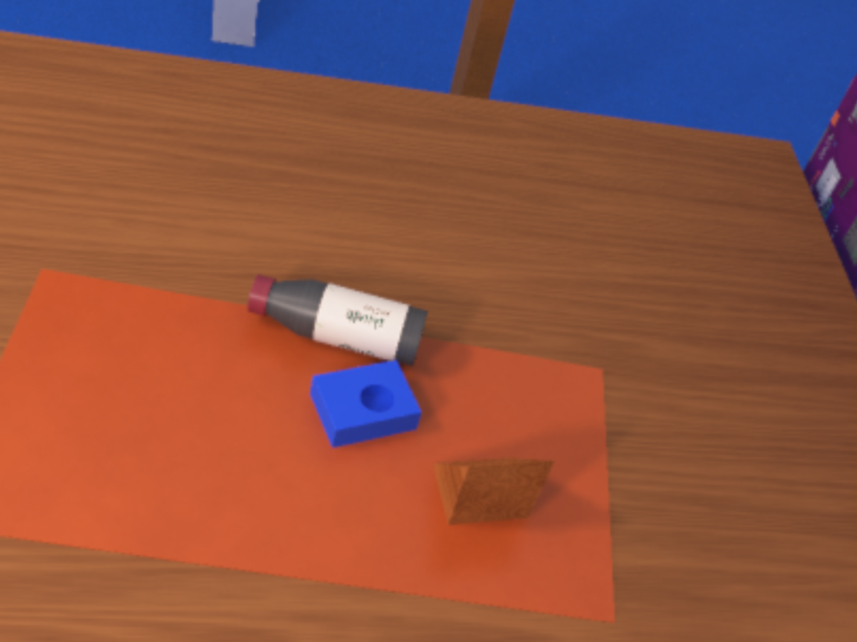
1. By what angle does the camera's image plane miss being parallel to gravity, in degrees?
46
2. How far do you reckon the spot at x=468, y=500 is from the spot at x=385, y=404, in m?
0.108
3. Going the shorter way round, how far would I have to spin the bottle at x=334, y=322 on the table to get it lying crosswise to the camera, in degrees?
11
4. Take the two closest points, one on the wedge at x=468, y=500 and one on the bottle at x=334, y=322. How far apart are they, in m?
0.082
